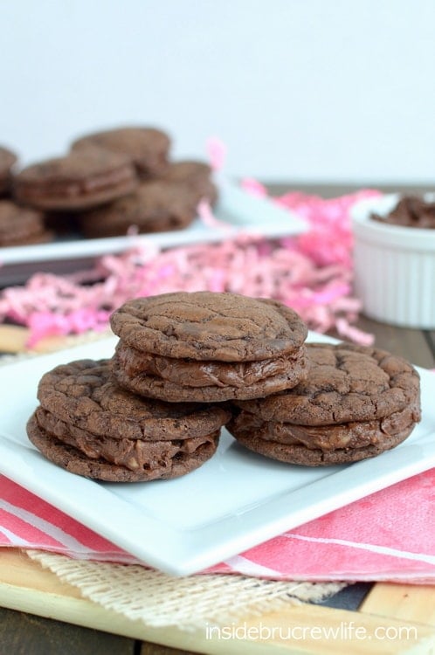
[INFO] lens-to-cracked cookie top seen at 209,326 distance: 48 cm
[INFO] lens-to-chocolate sandwich cookie seen at 118,428 distance: 47 cm
[INFO] lens-to-chocolate frosting filling seen at 203,368 distance: 47 cm
[INFO] lens-to-stack of chocolate cookie seen at 219,389 distance: 47 cm
[INFO] lens-to-spot at pixel 210,488 distance: 48 cm
[INFO] lens-to-spot at pixel 113,479 distance: 47 cm
[INFO] lens-to-spot at pixel 305,447 distance: 49 cm
